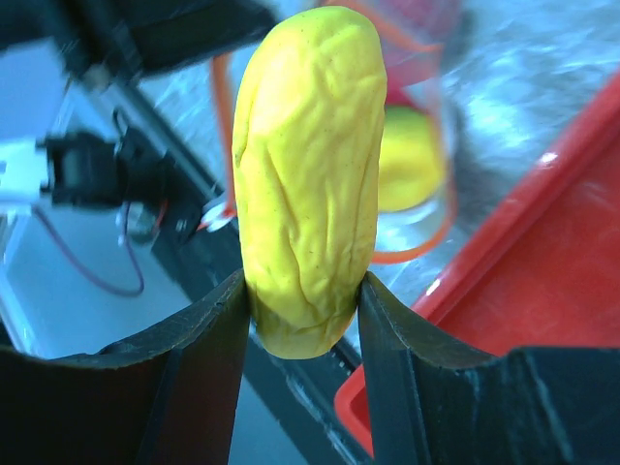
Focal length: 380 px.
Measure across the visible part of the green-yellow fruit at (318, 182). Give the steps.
True span ~ 4.3 cm
Endpoints: (235, 177), (377, 186)
Apparent span = sqrt((377 - 235)**2 + (186 - 177)**2) = 142 px
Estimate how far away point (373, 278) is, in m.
0.13
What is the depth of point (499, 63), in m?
0.32
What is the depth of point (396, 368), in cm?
7.0
